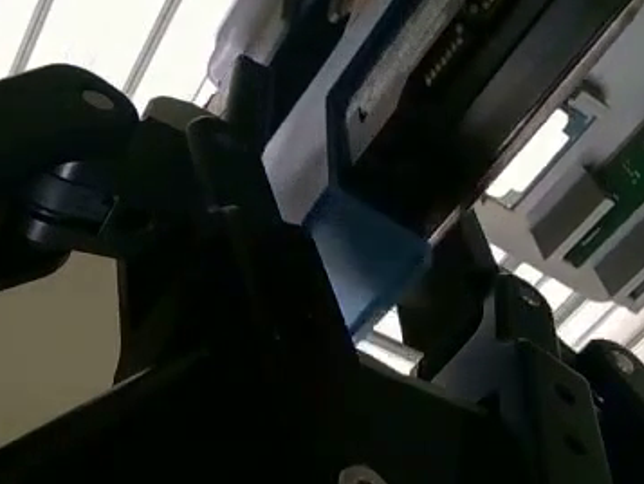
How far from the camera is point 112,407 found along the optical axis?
0.073 meters

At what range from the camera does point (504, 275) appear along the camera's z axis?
0.414 feet

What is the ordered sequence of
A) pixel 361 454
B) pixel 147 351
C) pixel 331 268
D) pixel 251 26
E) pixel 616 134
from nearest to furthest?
pixel 361 454 → pixel 147 351 → pixel 331 268 → pixel 251 26 → pixel 616 134

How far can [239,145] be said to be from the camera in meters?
0.118

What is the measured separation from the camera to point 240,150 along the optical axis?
0.117 m

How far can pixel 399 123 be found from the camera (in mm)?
109

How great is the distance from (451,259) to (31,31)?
198mm

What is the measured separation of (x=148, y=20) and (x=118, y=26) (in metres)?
0.012

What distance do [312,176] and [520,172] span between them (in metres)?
0.160

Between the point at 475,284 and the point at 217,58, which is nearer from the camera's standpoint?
the point at 475,284

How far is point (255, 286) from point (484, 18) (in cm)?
5.0

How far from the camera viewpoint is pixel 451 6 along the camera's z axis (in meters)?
0.106

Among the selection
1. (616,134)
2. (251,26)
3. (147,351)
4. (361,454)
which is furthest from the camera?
(616,134)

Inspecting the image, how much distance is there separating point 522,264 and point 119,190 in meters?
0.244

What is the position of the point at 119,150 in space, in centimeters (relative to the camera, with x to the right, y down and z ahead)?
(-2.9, -1.3, 10.3)

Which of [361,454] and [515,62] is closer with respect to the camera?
[361,454]

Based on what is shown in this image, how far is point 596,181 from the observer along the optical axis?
0.267 metres

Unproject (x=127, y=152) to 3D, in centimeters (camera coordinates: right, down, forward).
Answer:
(-2.9, -1.3, 10.5)

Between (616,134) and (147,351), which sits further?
(616,134)

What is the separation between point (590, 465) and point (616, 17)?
6.0 cm

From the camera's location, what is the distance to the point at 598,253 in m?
0.269

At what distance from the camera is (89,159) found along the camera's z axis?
99 mm

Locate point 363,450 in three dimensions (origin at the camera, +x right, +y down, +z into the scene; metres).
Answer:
(0.004, 0.021, 0.073)
